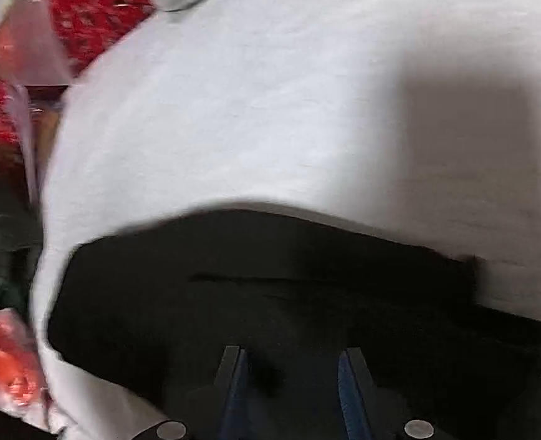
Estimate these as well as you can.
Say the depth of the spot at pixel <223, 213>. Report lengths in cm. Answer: About 22.8 centimeters.
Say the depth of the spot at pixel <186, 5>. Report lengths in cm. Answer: About 38.6 centimeters.
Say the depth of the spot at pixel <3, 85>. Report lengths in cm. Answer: About 76.3 centimeters.
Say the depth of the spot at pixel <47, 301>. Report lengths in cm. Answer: About 53.0 centimeters.
